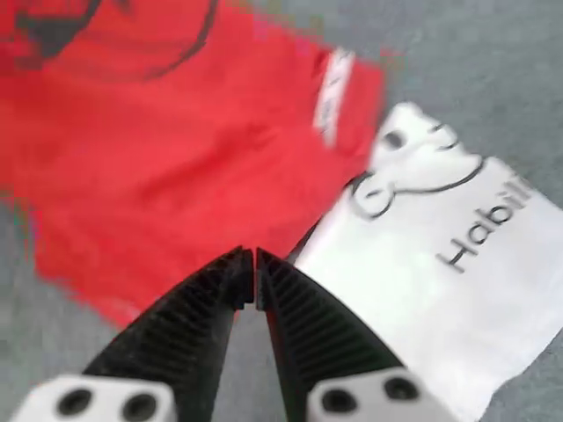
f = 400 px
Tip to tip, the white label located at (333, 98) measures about 0.048 m.
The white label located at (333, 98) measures 0.013 m across.
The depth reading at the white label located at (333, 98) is 0.223 m.
